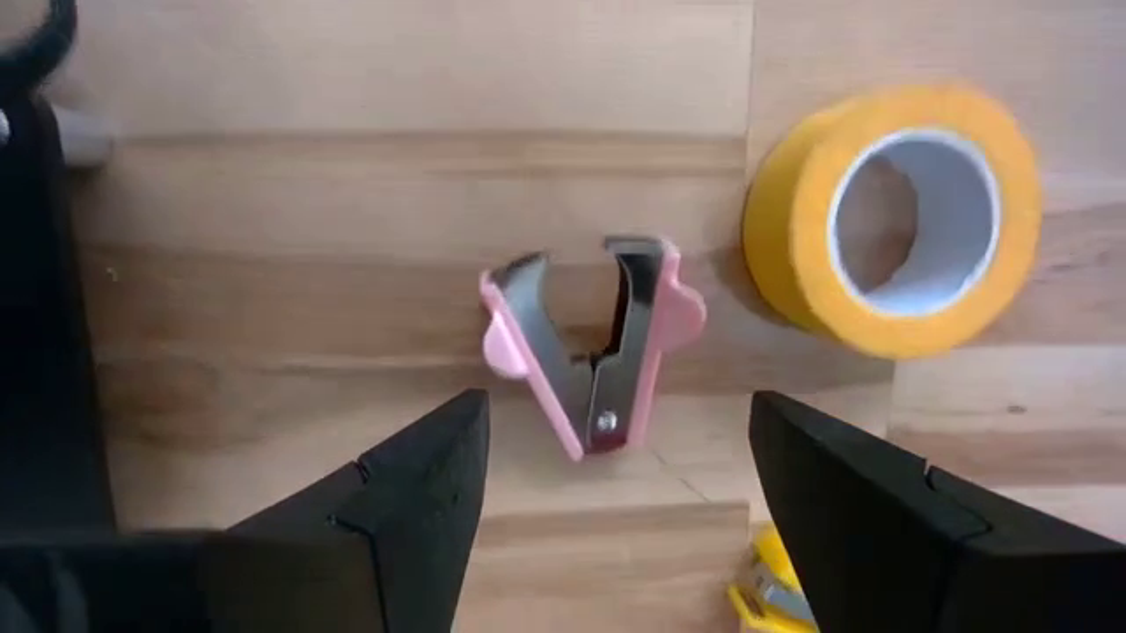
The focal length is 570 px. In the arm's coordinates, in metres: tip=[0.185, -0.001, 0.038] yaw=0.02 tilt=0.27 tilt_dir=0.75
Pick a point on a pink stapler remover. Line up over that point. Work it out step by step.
Pink stapler remover: pixel (620, 378)
Going straight down, the gripper lands at: (587, 383)
Offset right in the picture ≈ 0.008 m
Offset up in the picture ≈ 0.000 m
Picture right, in the arm's axes = (cos(yaw), sin(yaw)) = (cos(0.02), sin(0.02)) = (1.000, 0.020)
Picture up, in the arm's axes = (-sin(yaw), cos(yaw)) = (-0.020, 1.000)
Move = offset right × picture right + offset up × picture up = 0.008 × (1.000, 0.020) + 0.000 × (-0.020, 1.000) = (0.008, 0.000) m
Target = tip + move = (0.185, -0.001) + (0.008, 0.000) = (0.193, -0.001) m
Distance to move = √(0.008² + 0.000²) = 0.008 m
Lined up before moving (within 0.02 m)? 0.008 < 0.02, so yes
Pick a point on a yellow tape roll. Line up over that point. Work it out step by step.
Yellow tape roll: pixel (898, 222)
Going straight down, the gripper lands at: (587, 383)
Offset right in the picture ≈ 0.092 m
Offset up in the picture ≈ 0.037 m
Picture right, in the arm's axes = (cos(yaw), sin(yaw)) = (cos(0.02), sin(0.02)) = (1.000, 0.020)
Picture up, in the arm's axes = (-sin(yaw), cos(yaw)) = (-0.020, 1.000)
Move = offset right × picture right + offset up × picture up = 0.092 × (1.000, 0.020) + 0.037 × (-0.020, 1.000) = (0.091, 0.039) m
Target = tip + move = (0.185, -0.001) + (0.091, 0.039) = (0.276, 0.038) m
Distance to move = √(0.091² + 0.039²) = 0.099 m
Lined up before moving (within 0.02 m)? 0.099 ≥ 0.02, so no
